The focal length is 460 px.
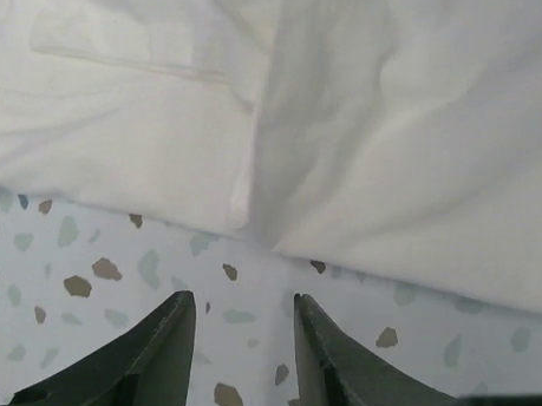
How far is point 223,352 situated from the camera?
0.24m

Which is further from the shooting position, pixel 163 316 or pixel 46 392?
pixel 163 316

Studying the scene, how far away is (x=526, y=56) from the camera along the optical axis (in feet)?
0.67

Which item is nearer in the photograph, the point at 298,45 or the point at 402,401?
the point at 402,401

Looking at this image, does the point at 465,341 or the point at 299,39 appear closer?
the point at 465,341

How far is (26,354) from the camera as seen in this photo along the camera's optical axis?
0.28 m

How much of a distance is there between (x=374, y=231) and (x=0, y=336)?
244mm

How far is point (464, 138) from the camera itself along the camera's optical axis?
0.690 ft

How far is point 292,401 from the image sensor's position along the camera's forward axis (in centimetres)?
22.6

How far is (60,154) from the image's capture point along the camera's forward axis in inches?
11.03

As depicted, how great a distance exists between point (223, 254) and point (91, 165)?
3.91 inches

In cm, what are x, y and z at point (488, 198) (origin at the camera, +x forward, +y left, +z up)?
(20.5, -9.7, 0.2)

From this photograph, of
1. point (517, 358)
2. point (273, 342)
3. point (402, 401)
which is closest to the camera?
point (402, 401)

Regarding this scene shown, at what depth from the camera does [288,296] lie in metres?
0.23

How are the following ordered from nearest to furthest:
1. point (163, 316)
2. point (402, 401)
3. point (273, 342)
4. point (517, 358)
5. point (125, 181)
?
point (402, 401) < point (163, 316) < point (517, 358) < point (273, 342) < point (125, 181)

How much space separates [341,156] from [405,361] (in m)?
0.10

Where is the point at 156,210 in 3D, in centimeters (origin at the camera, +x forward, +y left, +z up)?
(25.7, 6.4, -0.4)

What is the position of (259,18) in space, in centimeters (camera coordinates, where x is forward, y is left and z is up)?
(24.7, 0.6, 9.7)

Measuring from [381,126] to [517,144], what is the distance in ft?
0.20

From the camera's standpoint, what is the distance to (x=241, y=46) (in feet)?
0.82

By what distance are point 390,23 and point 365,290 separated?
0.424 feet

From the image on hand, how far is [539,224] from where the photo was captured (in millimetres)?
198
